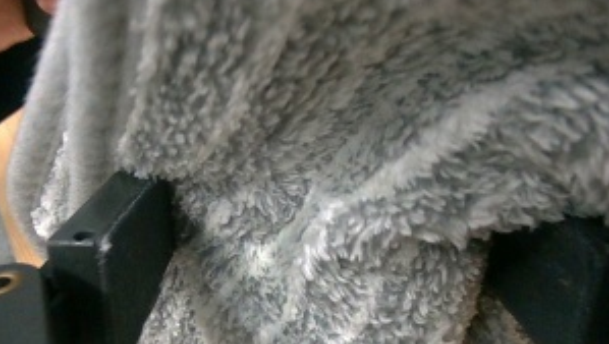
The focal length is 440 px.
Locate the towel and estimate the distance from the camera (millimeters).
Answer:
[377, 129], 81 millimeters

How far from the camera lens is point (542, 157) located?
0.236 ft

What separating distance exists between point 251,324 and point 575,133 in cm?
7.0

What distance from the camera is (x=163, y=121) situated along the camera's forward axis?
8.1cm

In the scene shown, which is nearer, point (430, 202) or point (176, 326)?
point (430, 202)

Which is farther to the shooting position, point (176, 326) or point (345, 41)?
point (176, 326)

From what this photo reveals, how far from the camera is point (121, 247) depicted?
7.2 centimetres

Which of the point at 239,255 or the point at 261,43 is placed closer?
the point at 261,43

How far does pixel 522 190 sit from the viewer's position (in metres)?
0.08

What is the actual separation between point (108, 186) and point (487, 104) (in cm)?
7.0

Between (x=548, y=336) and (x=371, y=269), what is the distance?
0.107ft

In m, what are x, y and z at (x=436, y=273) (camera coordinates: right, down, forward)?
(0.025, 0.019, 0.085)

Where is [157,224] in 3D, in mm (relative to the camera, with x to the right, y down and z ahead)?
(-30, 11, 88)

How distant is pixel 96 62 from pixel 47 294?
4.0 centimetres

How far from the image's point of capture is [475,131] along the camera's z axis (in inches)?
2.86

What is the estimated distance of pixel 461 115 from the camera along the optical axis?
0.07 m

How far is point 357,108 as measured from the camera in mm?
80

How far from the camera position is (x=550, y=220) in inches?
3.08
